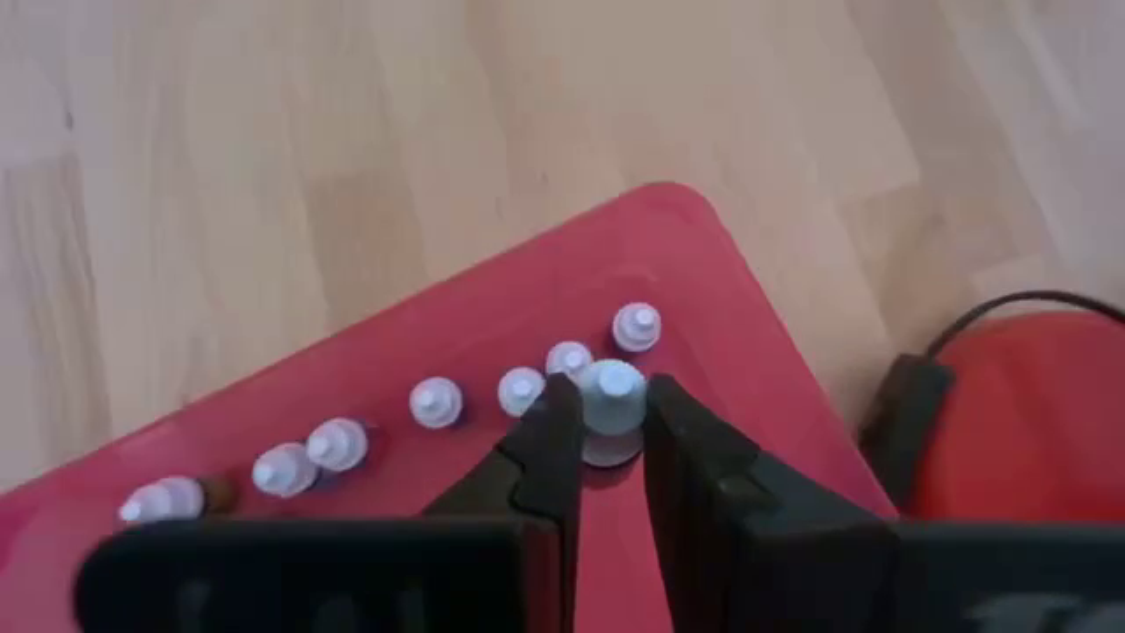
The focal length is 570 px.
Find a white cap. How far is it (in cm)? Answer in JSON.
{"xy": [334, 447], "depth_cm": 19.3}
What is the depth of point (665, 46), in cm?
27.9
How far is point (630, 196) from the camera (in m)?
0.191
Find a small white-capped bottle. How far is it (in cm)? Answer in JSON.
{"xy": [638, 317], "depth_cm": 20.4}
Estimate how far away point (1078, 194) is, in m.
0.269
